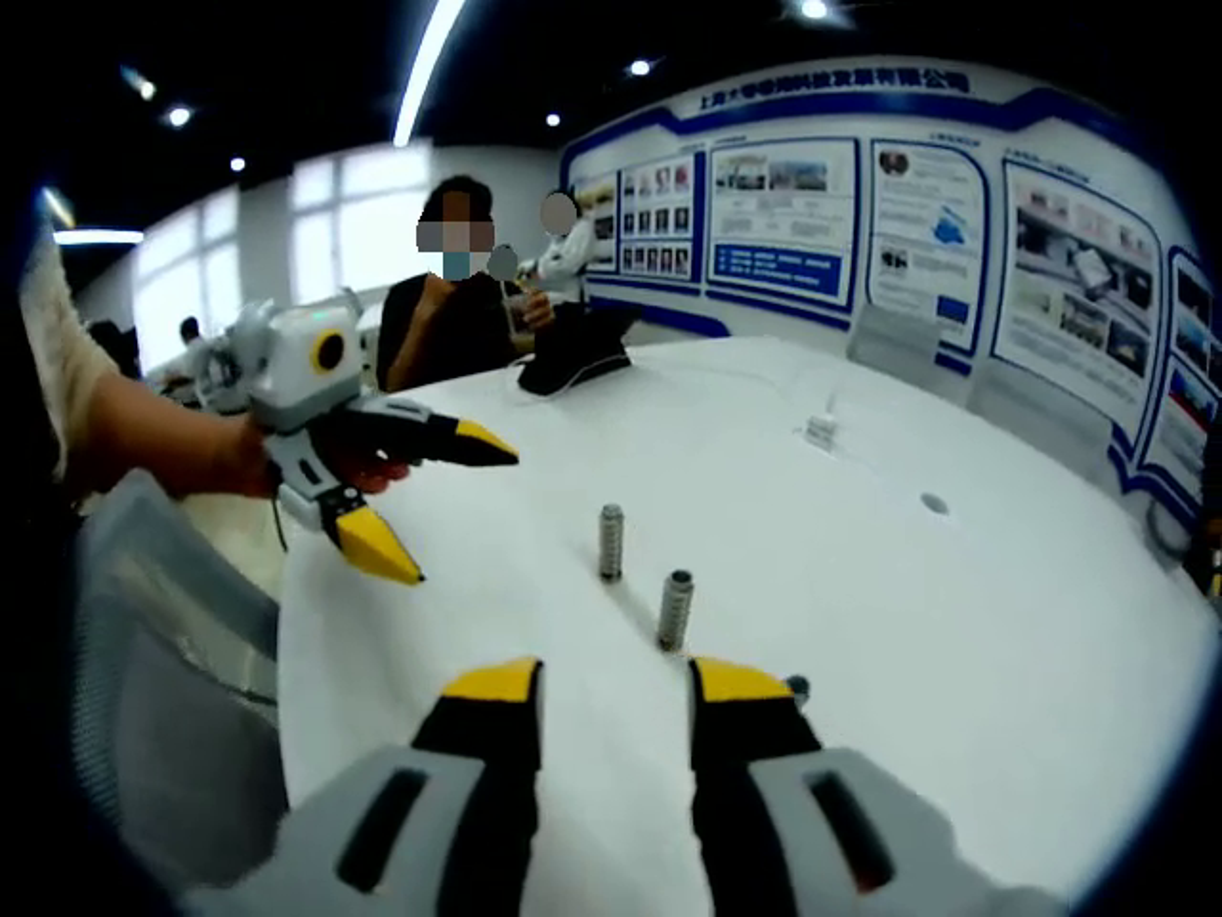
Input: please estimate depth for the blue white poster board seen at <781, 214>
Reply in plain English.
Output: From the lens, the blue white poster board seen at <781, 214> is about 194.8 cm away.
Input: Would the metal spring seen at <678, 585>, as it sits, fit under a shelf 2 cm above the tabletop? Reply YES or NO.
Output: NO
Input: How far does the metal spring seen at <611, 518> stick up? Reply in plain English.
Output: The metal spring seen at <611, 518> rises 5.6 cm from the tabletop.
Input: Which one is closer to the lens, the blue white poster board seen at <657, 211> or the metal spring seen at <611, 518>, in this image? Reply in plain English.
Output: In the comparison between the blue white poster board seen at <657, 211> and the metal spring seen at <611, 518>, the closer to the camera is the metal spring.
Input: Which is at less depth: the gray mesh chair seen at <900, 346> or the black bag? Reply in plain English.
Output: Of the two, the gray mesh chair seen at <900, 346> and the black bag, the one nearest the camera is the black bag.
